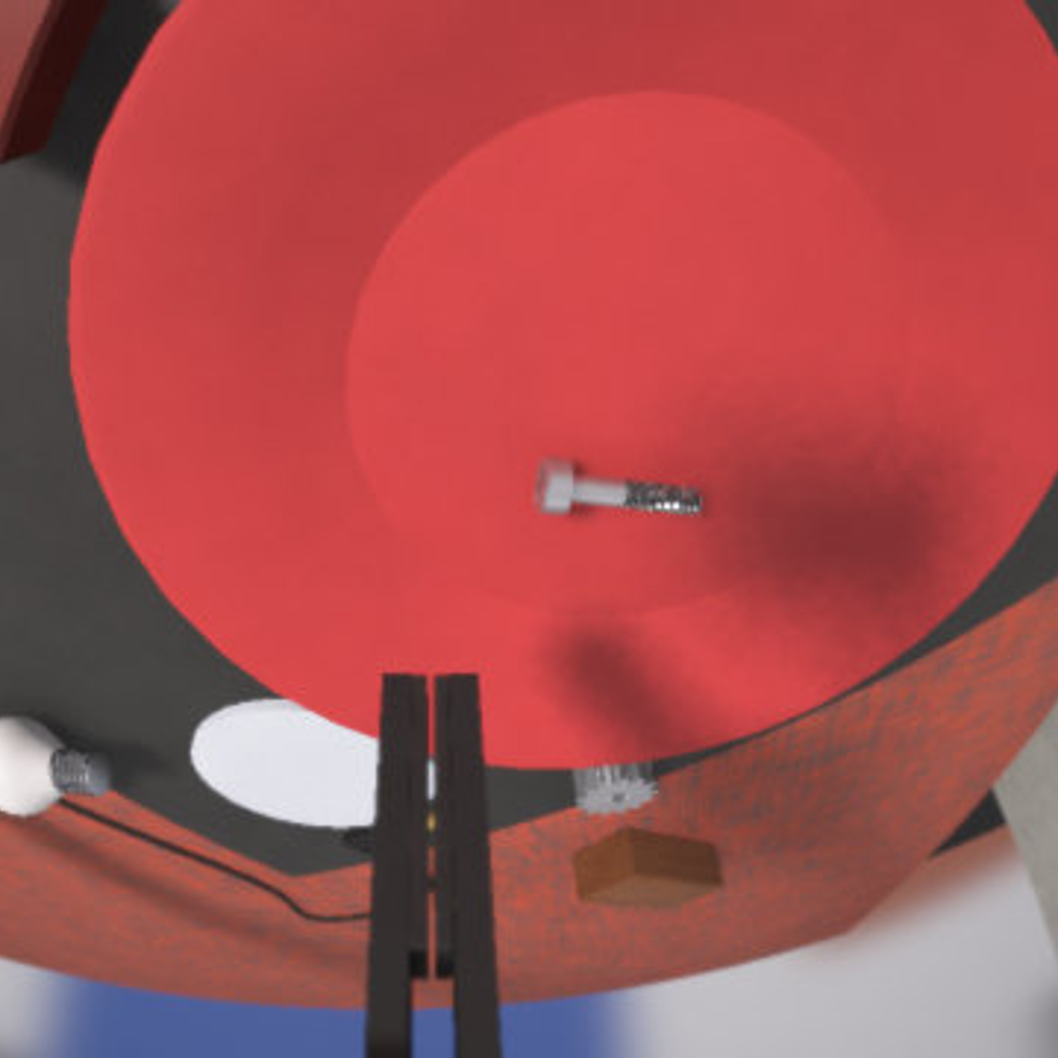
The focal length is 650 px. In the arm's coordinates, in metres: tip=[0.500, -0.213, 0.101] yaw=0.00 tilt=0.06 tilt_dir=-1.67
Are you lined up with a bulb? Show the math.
Bulb: at (33, 768)
Where the gripper would land: (431, 500)
Gap right in the picture ≈ -0.137 m
Gap up in the picture ≈ -0.100 m
Picture right, in the arm's axes = (cos(yaw), sin(yaw)) = (cos(0.00), sin(0.00)) = (1.000, 0.000)
Picture up, in the arm's axes = (-sin(yaw), cos(yaw)) = (0.000, 1.000)
Move = gap right · picture right + gap up · picture up = -0.137 · (1.000, 0.000) + (-0.100) · (0.000, 1.000) = (-0.137, -0.100) m
Goal = tip + move = (0.500, -0.213) + (-0.137, -0.100) = (0.363, -0.313) m
Distance to move = √((-0.137)² + (-0.100)²) = 0.170 m
Lined up (within 0.02 m)? 0.170 ≥ 0.02, so no
